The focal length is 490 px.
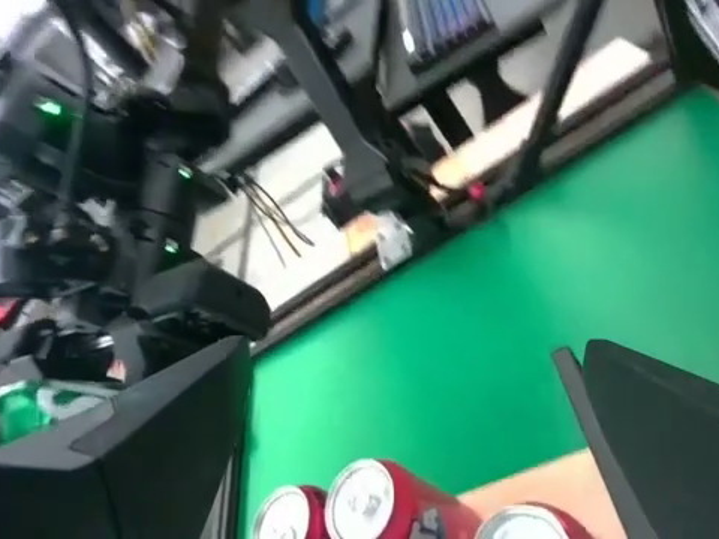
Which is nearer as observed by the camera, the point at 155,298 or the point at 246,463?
the point at 155,298

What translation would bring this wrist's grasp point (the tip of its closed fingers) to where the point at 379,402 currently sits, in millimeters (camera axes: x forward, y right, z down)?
(456, 11, 135)

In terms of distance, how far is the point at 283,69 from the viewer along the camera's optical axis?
1044 millimetres

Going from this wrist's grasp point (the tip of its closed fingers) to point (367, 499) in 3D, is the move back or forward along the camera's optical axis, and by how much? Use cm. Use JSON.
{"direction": "forward", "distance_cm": 19.5}

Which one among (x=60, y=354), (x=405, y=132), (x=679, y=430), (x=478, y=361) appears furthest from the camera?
(x=405, y=132)

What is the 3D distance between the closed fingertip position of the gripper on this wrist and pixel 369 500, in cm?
23.0

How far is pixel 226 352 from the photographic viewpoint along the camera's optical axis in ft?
0.312

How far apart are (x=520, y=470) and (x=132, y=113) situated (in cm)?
41.1

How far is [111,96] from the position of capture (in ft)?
0.983

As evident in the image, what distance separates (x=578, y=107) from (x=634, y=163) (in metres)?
0.135

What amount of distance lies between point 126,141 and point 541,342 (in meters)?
0.402

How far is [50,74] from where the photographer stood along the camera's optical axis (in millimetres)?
282

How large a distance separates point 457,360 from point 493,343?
0.044m

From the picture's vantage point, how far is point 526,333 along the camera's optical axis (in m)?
0.498

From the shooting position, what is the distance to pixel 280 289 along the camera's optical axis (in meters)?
0.837

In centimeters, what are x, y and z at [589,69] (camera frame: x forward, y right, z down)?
(67.2, 32.5, -28.2)

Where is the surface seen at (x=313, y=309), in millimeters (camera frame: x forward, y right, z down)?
(739, -68, 60)

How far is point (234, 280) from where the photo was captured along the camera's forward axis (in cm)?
26.0

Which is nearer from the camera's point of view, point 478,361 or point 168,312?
point 168,312

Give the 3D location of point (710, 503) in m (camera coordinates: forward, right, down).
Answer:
(0.070, 0.052, 0.035)

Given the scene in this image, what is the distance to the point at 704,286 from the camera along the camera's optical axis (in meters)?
0.412

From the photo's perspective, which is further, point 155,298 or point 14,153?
point 14,153

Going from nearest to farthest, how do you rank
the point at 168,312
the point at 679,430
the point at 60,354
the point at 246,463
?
the point at 679,430
the point at 168,312
the point at 60,354
the point at 246,463

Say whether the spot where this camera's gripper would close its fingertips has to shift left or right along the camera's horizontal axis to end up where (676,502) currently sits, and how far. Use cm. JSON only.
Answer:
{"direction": "right", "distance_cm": 3.8}

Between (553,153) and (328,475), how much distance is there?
1.569ft

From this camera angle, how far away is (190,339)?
0.259 meters

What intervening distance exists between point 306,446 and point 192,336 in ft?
1.261
